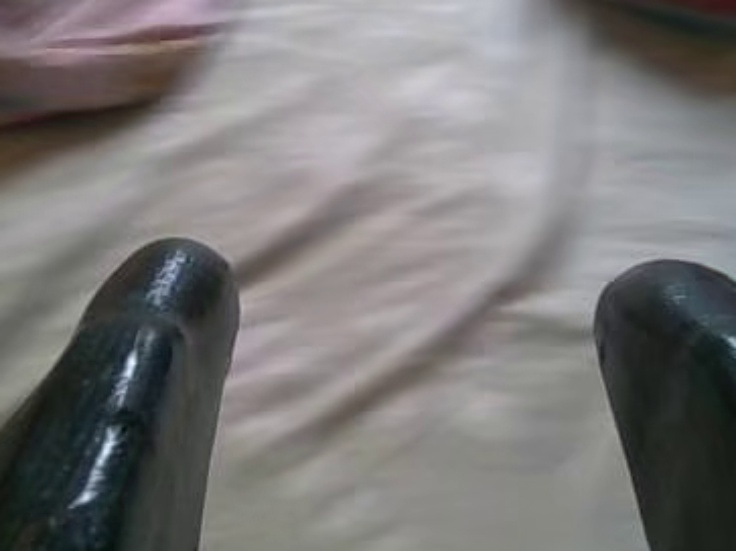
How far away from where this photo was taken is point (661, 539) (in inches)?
3.41

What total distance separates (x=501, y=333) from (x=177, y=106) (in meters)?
0.288

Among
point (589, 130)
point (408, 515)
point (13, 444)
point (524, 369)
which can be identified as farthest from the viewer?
point (589, 130)

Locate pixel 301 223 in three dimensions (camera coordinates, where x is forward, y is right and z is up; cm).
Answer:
(49.6, -4.1, 3.1)

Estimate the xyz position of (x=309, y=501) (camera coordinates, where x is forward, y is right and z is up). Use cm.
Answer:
(36.1, -2.6, -9.9)

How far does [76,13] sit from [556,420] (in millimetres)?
433

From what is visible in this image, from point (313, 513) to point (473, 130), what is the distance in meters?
0.334

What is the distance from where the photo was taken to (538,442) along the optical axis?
1.305ft

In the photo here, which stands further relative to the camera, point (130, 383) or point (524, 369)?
point (524, 369)

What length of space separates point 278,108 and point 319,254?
0.160 meters

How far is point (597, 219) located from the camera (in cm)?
53.6

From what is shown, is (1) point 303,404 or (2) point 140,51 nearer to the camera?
(1) point 303,404

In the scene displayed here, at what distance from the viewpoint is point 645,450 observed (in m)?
0.091

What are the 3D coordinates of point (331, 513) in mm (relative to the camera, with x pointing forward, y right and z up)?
(358, -16, -103)

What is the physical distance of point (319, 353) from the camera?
1.389 ft

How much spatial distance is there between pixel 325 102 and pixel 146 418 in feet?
1.823

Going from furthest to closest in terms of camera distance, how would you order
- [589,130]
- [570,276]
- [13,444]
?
1. [589,130]
2. [570,276]
3. [13,444]

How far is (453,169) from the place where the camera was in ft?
1.836

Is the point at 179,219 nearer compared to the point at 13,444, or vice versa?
the point at 13,444

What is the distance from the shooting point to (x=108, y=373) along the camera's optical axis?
0.069 m

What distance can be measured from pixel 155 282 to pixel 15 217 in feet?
1.385

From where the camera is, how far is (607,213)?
54.4 cm

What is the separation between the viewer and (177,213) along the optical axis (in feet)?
1.614
